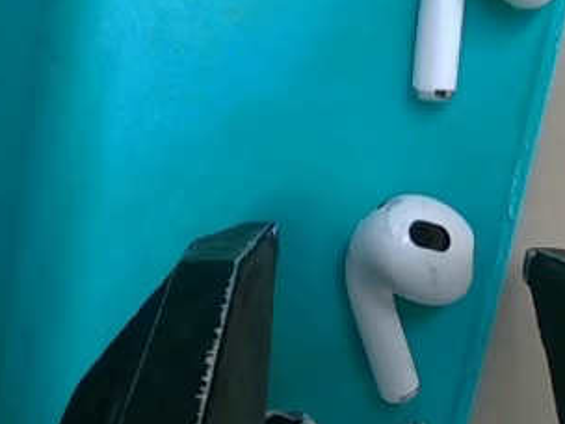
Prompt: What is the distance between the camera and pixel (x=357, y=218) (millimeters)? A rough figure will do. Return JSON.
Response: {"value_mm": 107}

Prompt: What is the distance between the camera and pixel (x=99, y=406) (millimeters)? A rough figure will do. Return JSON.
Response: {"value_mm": 68}

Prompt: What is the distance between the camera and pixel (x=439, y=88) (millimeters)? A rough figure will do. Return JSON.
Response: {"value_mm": 100}

